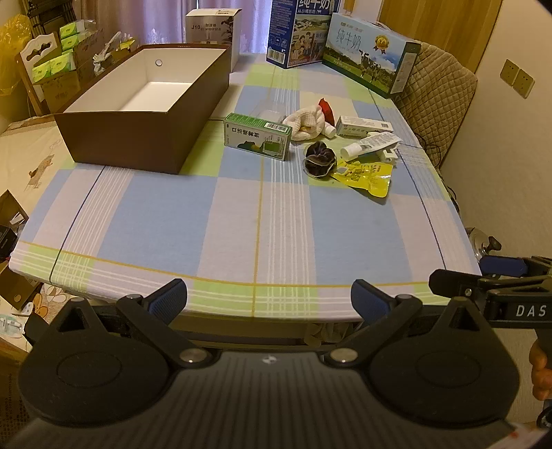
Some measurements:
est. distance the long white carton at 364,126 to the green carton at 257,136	231 mm
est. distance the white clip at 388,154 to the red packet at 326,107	155 mm
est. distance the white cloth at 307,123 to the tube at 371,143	128 mm
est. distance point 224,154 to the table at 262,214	145 mm
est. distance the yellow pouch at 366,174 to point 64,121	524 mm
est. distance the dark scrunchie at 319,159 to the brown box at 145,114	271 mm
